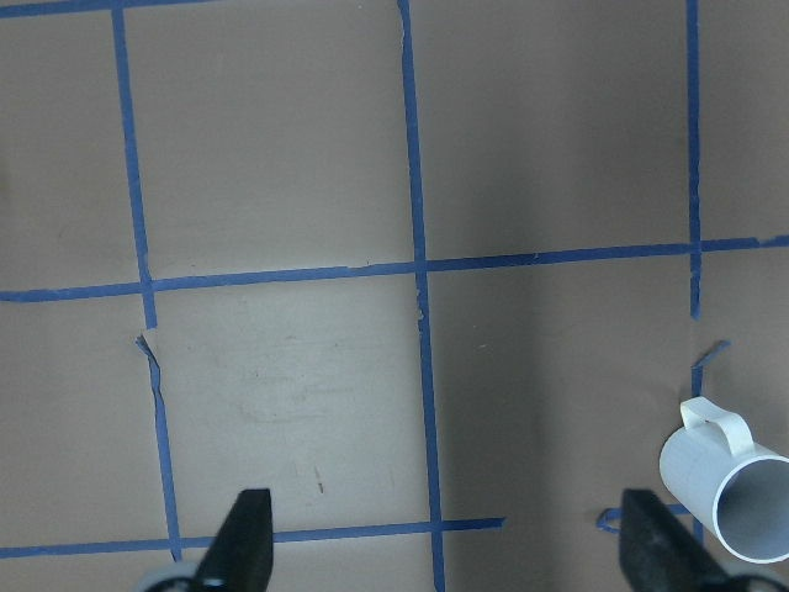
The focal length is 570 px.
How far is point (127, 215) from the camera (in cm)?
49.5
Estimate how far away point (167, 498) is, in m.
0.523
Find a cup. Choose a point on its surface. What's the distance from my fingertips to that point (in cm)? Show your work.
Where the fingertips would meet: at (442, 503), depth: about 16.0 cm
Cup: at (721, 475), depth: about 42.8 cm
Forward = object depth - fingertip depth = 42.8 - 16.0 = 26.8 cm
Right of the fingertips: about 23.1 cm
Down from the fingertips: about 7.5 cm
Straight-line distance = sqrt(forward^2 + right^2 + down^2) = sqrt(26.8^2 + 23.1^2 + 7.5^2) = 36.2 cm
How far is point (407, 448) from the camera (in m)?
0.518
